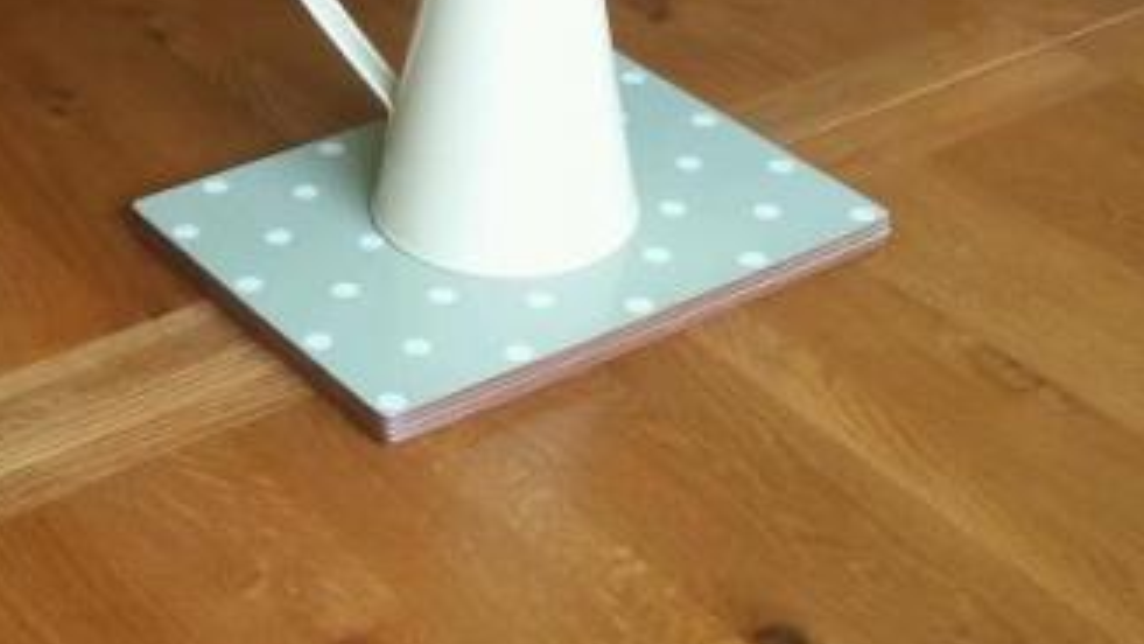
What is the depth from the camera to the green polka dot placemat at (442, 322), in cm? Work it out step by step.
Opposite edges: (134, 208), (888, 227)
Physical size parallel to the image plane ≈ 32.6 cm
Size in pixels = √((888 − 134)² + (227 − 208)²) = 754 px
Focal length ≈ 2470 px
Distance from the camera = focal length × physical size / size in pixels = 2470 × 32.6 / 754 = 106.8 cm
